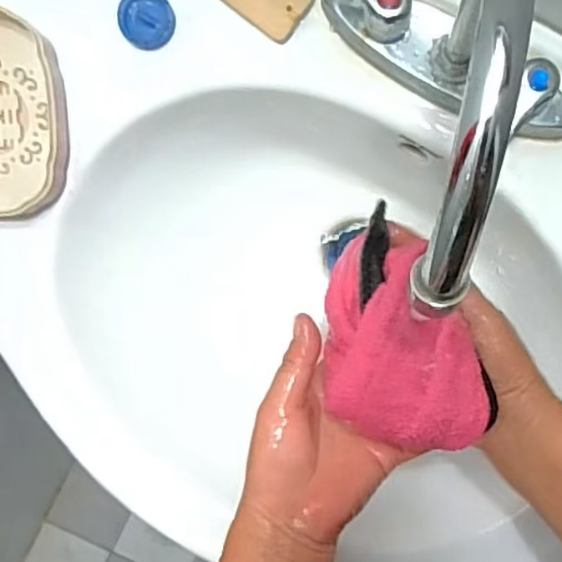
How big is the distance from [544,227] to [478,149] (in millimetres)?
244

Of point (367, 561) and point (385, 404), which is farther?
point (367, 561)

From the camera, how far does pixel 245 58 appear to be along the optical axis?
453 mm

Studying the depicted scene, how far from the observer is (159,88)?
46.5 cm

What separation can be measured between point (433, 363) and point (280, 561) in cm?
13.4

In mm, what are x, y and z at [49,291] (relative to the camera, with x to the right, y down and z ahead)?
(-159, 9, 476)

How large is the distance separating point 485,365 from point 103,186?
0.951ft

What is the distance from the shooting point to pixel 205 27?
45.3cm

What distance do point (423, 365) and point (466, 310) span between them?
0.172ft

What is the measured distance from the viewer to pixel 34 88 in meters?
0.464

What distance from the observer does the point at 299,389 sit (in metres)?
0.362

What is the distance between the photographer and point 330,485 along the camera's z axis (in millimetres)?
356

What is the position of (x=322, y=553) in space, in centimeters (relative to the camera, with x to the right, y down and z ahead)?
(2.4, 15.0, 34.8)

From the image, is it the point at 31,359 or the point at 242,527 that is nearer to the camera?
the point at 242,527

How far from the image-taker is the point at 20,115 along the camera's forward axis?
468mm

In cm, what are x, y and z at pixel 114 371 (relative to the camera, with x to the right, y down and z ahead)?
(-12.0, 6.8, 49.3)

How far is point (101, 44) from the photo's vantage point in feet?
1.514

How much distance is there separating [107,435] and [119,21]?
0.945ft

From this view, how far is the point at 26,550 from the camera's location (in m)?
1.286

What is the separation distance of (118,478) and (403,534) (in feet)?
0.708
